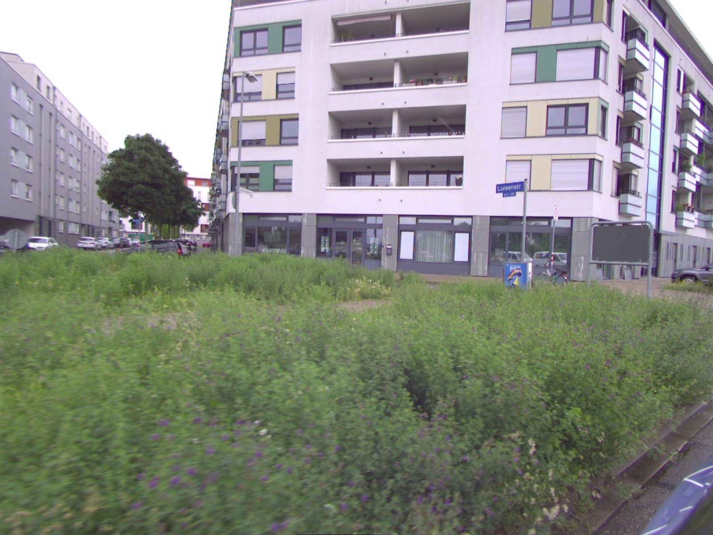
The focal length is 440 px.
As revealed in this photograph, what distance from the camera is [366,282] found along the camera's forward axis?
42.5ft

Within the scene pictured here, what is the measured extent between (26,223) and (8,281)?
45.0 metres

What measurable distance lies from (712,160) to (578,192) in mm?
30807

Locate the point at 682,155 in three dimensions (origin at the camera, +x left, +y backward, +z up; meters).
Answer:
(-25.80, -35.78, 8.55)

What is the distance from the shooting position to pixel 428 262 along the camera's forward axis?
1014 inches

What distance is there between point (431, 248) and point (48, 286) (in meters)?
20.1

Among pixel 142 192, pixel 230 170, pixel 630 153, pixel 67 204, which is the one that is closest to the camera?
pixel 630 153

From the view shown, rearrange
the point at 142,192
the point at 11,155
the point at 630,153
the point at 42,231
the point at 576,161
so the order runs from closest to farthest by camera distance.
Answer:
the point at 576,161, the point at 630,153, the point at 142,192, the point at 11,155, the point at 42,231

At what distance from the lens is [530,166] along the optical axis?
2414cm

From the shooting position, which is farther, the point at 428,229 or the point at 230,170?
the point at 230,170

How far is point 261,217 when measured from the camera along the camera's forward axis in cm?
2831

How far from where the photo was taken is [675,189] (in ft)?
108

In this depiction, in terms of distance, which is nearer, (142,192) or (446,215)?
(446,215)

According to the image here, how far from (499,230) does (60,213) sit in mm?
52064

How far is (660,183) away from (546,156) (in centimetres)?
1360

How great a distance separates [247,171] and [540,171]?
17.5 metres

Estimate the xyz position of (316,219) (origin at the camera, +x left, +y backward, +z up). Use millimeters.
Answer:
(2496, -27281, 2881)

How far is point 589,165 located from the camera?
23.5 meters

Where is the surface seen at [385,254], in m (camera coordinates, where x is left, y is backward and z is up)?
(-1.71, -26.17, 0.76)

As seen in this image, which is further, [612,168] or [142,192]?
[142,192]

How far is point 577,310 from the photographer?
508 cm

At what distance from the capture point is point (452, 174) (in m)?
30.9

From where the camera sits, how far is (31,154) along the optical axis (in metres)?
43.2
